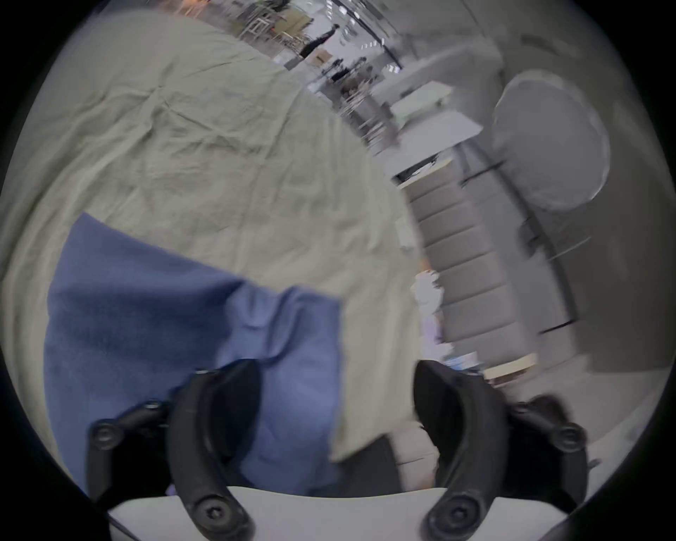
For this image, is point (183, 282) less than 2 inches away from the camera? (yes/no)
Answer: No.
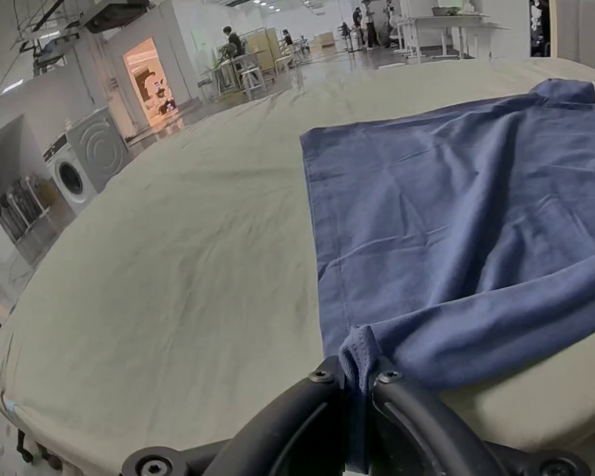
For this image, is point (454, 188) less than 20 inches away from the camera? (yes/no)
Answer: Yes.
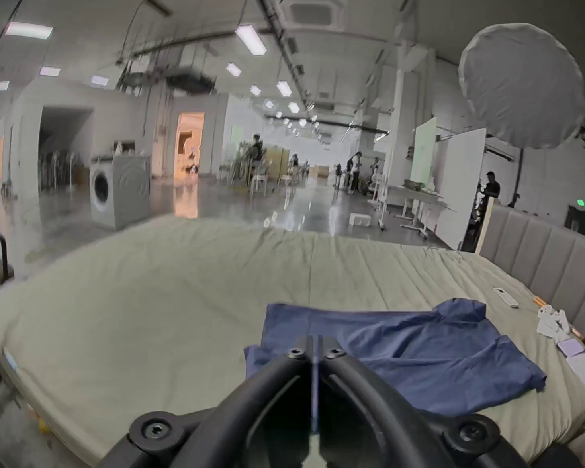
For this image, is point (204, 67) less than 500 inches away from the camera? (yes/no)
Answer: Yes.
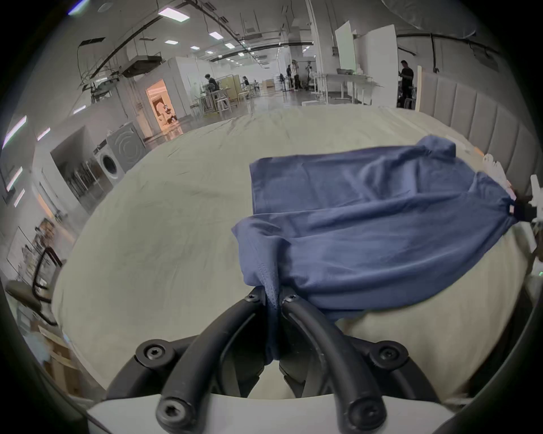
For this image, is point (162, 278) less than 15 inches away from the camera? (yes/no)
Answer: Yes.
